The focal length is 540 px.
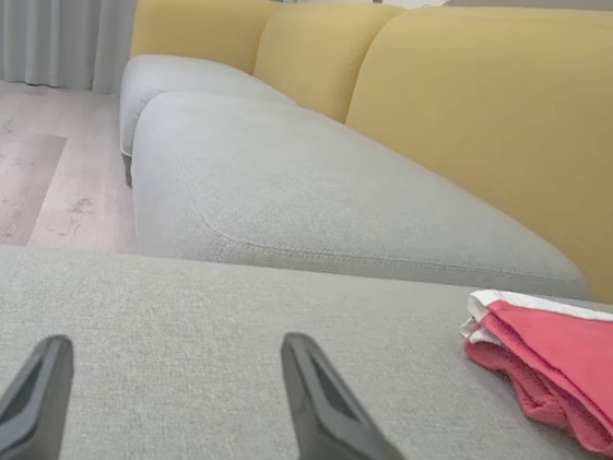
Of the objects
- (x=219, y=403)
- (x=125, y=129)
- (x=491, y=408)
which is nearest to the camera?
(x=219, y=403)

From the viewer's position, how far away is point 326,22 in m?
1.945

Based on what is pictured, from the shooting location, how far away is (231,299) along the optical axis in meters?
0.366

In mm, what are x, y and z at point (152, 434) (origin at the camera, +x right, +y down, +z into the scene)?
(-67, 92, 225)

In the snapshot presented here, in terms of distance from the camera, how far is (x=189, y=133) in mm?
1010

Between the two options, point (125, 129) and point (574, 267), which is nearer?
point (574, 267)

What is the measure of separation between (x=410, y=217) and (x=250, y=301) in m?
0.418

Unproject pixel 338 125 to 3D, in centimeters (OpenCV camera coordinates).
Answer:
(6.9, -25.1, 140.9)

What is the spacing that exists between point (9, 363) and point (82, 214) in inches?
50.02

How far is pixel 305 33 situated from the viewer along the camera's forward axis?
2.119 meters

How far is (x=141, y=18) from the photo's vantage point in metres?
2.587

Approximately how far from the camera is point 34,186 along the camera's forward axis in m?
1.522

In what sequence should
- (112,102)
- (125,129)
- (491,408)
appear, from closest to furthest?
(491,408), (125,129), (112,102)

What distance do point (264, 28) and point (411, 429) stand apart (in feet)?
8.551

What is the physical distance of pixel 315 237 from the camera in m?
0.650

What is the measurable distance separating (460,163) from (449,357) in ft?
2.824

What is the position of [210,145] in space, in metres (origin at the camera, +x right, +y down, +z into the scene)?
(-0.161, -0.142, 0.922)

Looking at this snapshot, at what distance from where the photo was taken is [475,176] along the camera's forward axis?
3.715ft

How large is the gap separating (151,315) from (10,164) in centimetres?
163.1

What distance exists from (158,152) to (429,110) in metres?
0.635

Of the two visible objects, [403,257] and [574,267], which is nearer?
[403,257]

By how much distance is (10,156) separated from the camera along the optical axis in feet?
5.667

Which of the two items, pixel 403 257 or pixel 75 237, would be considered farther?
pixel 75 237
